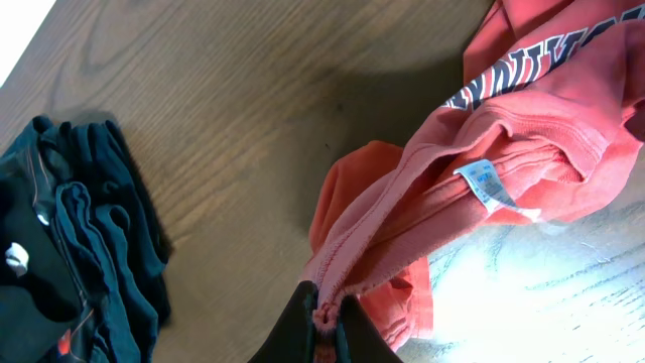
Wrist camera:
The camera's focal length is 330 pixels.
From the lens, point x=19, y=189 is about 324 mm away.
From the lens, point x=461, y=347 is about 281 mm away.
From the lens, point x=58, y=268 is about 315 mm away.
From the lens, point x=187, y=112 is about 358 mm away.
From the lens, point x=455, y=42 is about 274 mm away.
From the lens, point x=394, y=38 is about 289 mm away.
